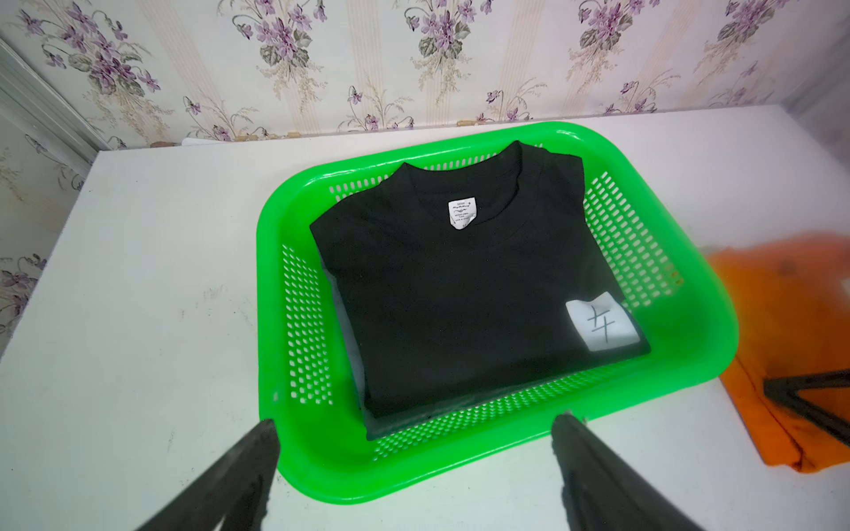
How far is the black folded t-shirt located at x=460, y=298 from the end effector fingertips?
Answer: Distance from the claw tips to the black folded t-shirt located at x=460, y=298 is estimated at 203mm.
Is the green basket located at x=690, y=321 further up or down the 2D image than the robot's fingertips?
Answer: The green basket located at x=690, y=321 is further up in the 2D image.
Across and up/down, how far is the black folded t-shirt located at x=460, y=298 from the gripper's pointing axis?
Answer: The in-plane displacement from the gripper axis to the black folded t-shirt located at x=460, y=298 amounts to 40mm right and 75mm down.
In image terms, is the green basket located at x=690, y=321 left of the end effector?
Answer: No
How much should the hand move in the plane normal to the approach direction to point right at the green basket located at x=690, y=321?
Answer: The alignment correction needed for the green basket located at x=690, y=321 in gripper coordinates is 231mm right and 70mm down.
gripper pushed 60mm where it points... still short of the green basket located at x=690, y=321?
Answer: Yes
